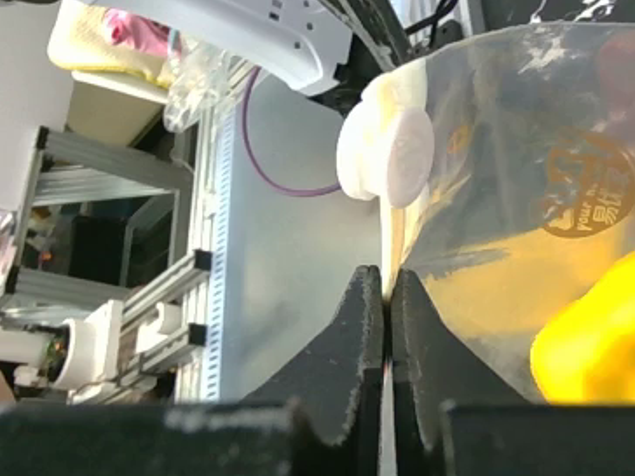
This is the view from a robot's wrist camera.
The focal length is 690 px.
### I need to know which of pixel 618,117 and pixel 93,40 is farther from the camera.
Pixel 93,40 is the farther one.

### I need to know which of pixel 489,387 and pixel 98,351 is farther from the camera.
Pixel 98,351 is the farther one.

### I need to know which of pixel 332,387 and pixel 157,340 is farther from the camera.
Pixel 157,340 is the farther one.

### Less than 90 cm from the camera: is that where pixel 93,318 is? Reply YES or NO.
NO

